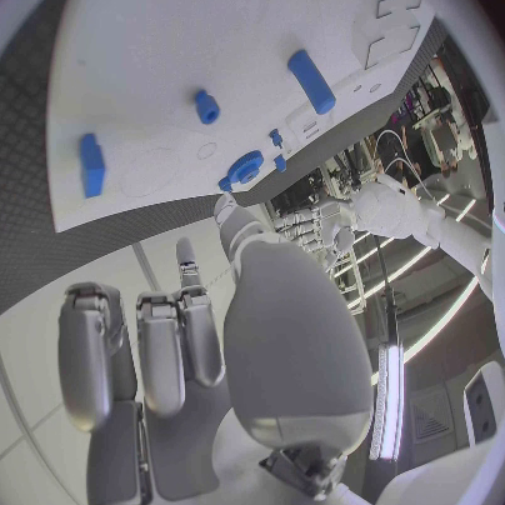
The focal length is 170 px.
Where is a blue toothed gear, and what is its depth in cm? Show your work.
Position in the image: (243, 170)
Edges: (230, 180), (262, 156)
Apparent size = sqrt((262 - 230)^2 + (180 - 156)^2) = 40 px
Physical size ≈ 5.9 cm
Distance from the camera = focal length * physical size / apparent size = 170 * 5.9 / 40 = 25.1 cm
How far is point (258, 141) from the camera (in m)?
0.206
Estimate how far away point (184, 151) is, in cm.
14.6
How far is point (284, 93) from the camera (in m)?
0.123
